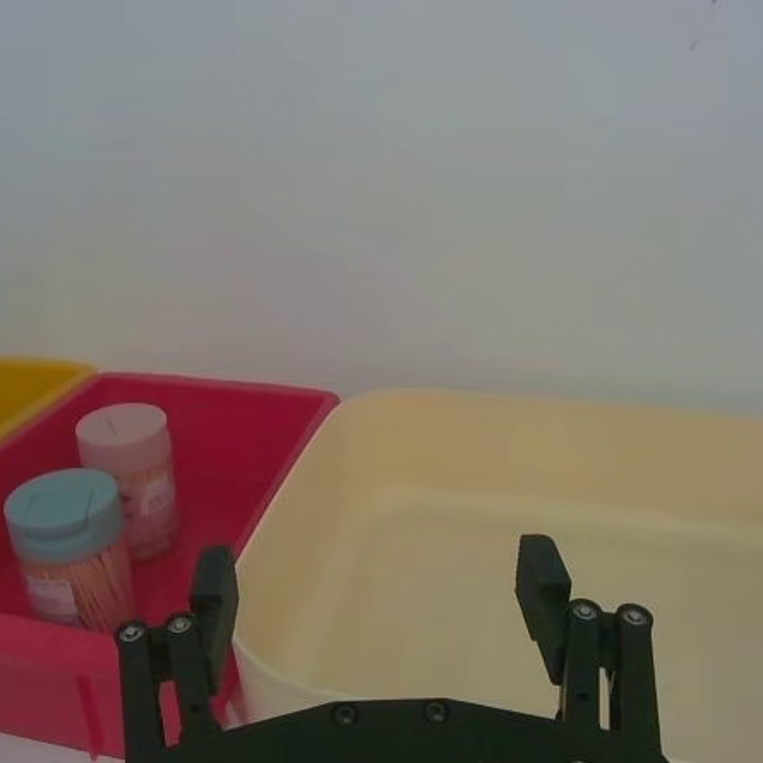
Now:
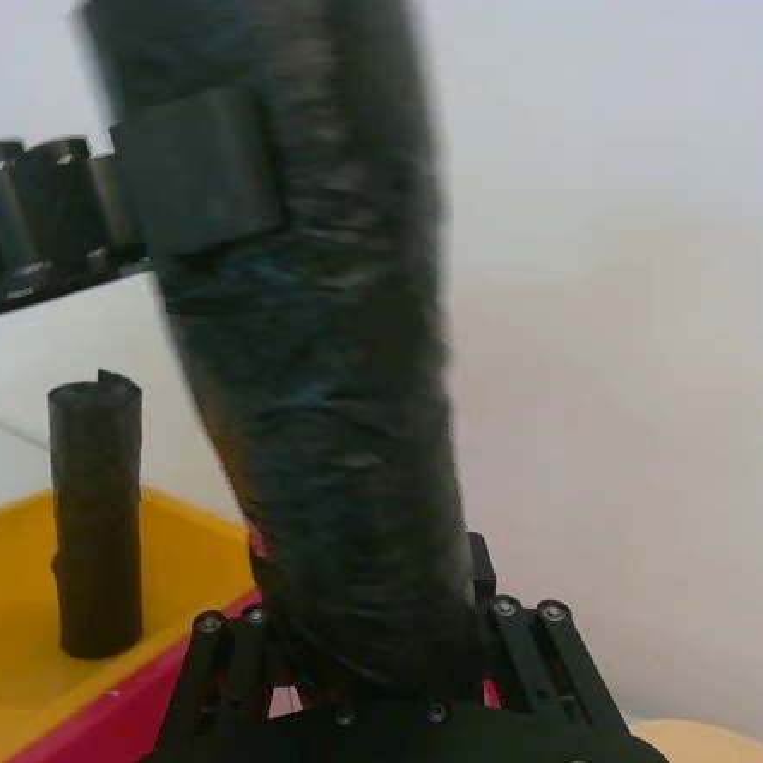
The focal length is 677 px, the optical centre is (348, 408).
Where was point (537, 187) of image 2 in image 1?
[225, 31]
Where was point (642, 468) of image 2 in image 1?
[347, 242]
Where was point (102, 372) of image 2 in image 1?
out of view
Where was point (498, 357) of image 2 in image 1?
[227, 178]
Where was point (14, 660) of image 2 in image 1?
out of view
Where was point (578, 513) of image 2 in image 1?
[312, 289]
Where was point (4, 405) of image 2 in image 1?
out of view
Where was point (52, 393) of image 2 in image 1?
out of view
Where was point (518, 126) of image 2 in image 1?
out of view
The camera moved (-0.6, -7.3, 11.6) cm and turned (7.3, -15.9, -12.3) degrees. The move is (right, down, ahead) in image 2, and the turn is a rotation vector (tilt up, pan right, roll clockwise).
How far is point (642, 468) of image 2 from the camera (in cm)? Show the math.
Same point in image 1: (347, 242)
Lens distortion: small
Without the rotation = (347, 242) rotated by (-7.3, 15.9, 12.3) degrees = (564, 350)
Disparity in y = 350 - 468 = -118 px
Pixels from centre = 350 - 408 = -58 px
Depth = (focal length * move down - pixels from centre * move ahead) / disparity = (677 * (-7.3) - (-58) * 11.6) / (-118) = (-4942.1 - (-672.8)) / (-118) = -4269.3 / (-118) = 36.2 cm
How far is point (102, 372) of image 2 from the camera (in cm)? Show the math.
Same point in image 1: out of view, so can't triangulate
Estimated depth: about 37.1 cm
